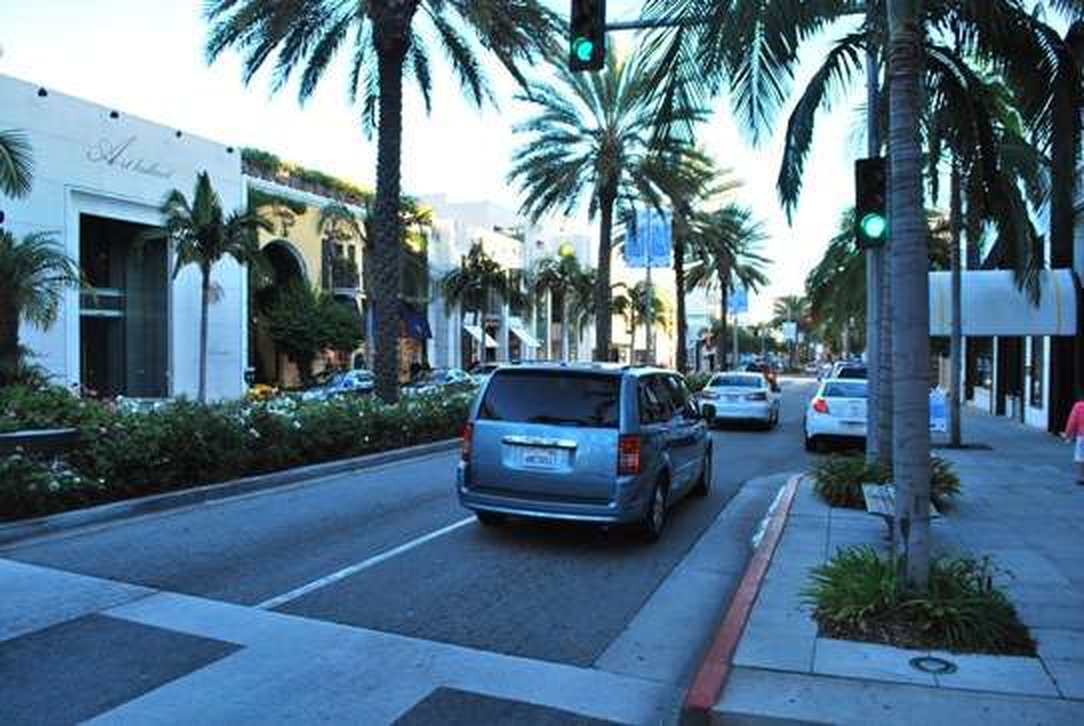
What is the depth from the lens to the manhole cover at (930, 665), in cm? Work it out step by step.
Edges: (910, 659), (956, 670)
Physical size across the line of sight ≈ 27.3 cm
Apparent size = √((956 - 910)² + (670 - 659)²) = 47 px
Focal length ≈ 950 px
Distance = focal length × physical size / apparent size = 950 × 27.3 / 47 = 551.8 cm
